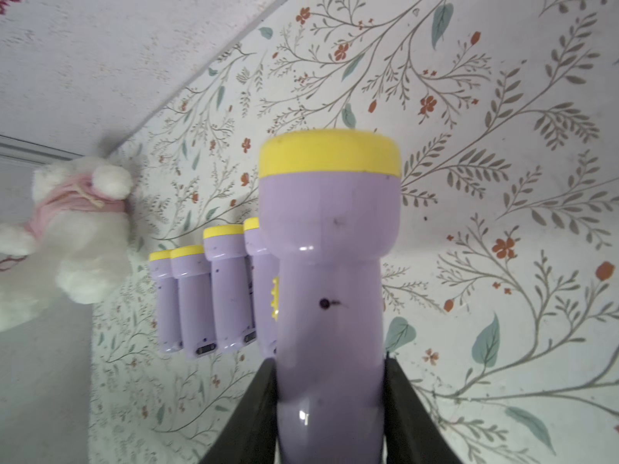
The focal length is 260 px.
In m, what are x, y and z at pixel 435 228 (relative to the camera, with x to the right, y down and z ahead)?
(0.096, -0.003, 0.189)

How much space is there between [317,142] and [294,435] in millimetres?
82

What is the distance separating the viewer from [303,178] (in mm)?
76

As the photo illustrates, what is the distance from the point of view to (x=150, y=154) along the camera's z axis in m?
0.483

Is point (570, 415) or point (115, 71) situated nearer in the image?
point (570, 415)

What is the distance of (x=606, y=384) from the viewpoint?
130 millimetres

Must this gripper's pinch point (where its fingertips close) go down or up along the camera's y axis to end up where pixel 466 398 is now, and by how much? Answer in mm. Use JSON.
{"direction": "down", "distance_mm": 57}

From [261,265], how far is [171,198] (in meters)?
0.262

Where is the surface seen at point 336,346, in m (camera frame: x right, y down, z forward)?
(0.008, 0.032, 0.079)

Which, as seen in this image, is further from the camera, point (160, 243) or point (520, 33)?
point (160, 243)

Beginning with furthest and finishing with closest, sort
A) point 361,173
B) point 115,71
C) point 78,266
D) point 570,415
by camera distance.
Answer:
point 115,71, point 78,266, point 570,415, point 361,173

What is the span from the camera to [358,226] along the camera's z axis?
7.6cm

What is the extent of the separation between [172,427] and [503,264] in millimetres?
450

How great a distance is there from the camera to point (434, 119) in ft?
0.636

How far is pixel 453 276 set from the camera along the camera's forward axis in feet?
0.588

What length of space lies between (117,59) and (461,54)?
1.583ft

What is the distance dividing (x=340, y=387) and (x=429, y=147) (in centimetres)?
17.9

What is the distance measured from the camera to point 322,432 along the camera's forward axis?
0.255 feet

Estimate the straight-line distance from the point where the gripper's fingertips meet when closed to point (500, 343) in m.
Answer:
0.135

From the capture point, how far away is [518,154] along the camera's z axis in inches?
6.29

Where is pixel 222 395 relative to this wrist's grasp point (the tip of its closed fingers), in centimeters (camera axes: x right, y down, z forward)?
(-11.1, 13.4, 22.8)

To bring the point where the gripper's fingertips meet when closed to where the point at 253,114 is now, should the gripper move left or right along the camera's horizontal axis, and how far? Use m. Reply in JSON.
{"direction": "left", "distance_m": 0.076}

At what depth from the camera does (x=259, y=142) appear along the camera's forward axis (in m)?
0.313

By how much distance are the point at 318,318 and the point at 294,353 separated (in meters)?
0.014

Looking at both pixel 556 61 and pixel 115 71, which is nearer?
pixel 556 61

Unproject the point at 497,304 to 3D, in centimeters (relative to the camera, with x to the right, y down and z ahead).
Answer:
(12.5, 4.5, 16.3)

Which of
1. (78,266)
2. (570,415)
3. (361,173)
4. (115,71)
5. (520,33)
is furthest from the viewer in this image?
(115,71)
